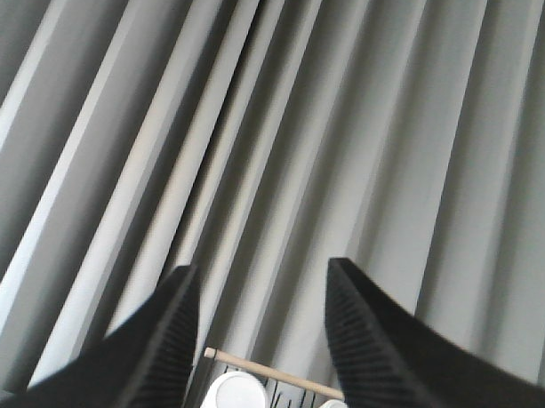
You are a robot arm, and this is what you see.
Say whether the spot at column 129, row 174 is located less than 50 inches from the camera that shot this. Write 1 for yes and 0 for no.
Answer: 1
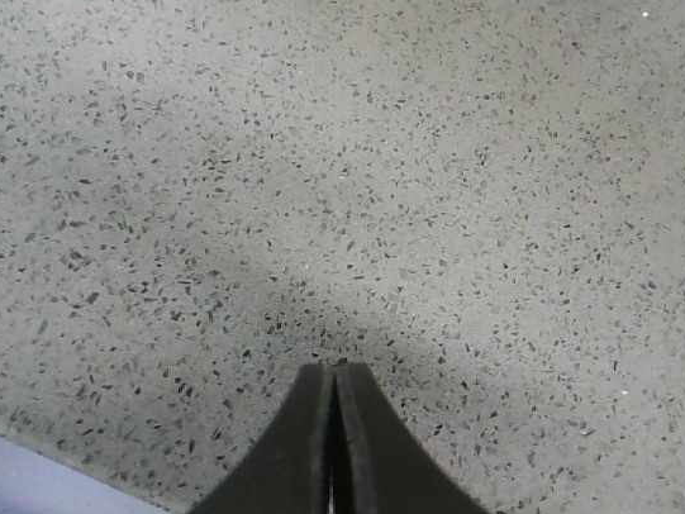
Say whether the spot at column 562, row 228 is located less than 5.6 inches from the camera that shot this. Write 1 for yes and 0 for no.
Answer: 0
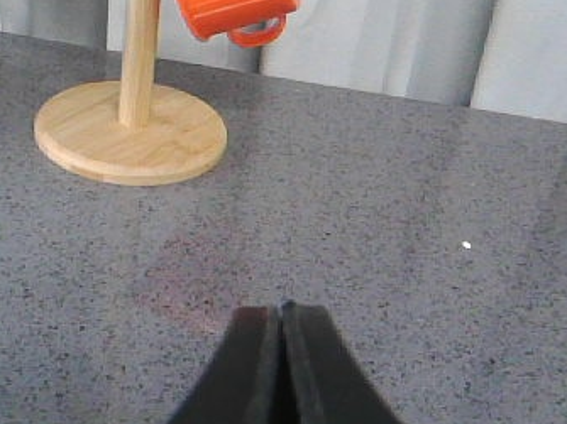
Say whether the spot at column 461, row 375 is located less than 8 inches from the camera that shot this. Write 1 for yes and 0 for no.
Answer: 0
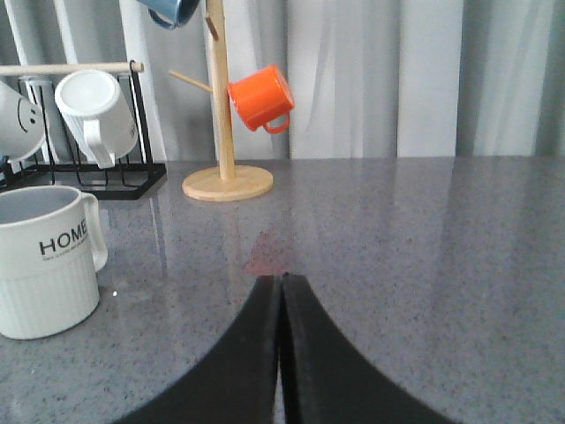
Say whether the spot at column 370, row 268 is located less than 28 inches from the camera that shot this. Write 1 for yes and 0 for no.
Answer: 1
